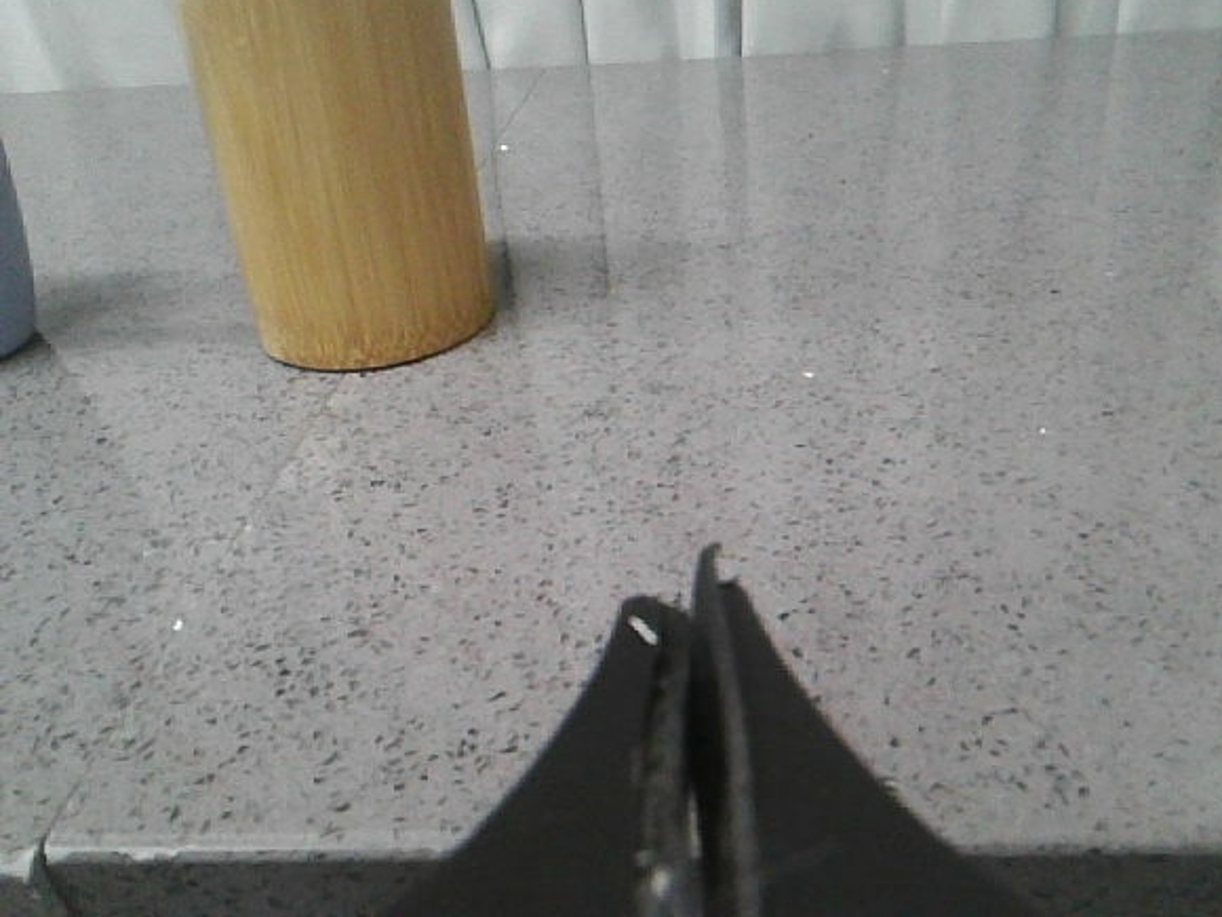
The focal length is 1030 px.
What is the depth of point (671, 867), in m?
0.072
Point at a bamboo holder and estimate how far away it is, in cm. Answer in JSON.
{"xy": [317, 15], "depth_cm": 28.6}
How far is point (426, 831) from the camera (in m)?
0.182
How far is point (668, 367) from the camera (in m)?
0.327
